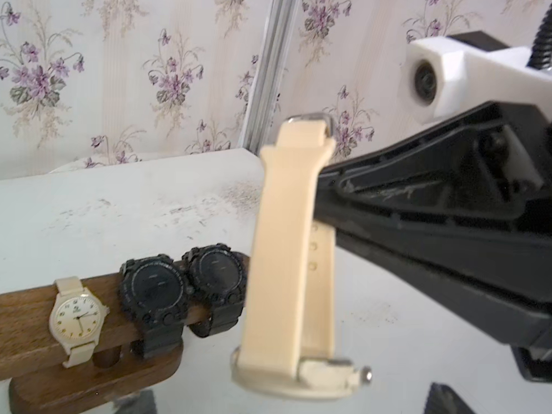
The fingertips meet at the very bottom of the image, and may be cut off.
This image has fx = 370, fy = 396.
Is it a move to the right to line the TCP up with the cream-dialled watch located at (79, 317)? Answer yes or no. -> No.
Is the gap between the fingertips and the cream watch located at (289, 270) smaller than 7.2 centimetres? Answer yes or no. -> Yes.
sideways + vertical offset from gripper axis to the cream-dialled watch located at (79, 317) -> Left: 14.2 centimetres, down: 9.1 centimetres.
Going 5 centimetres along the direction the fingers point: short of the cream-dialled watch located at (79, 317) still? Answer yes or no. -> Yes.
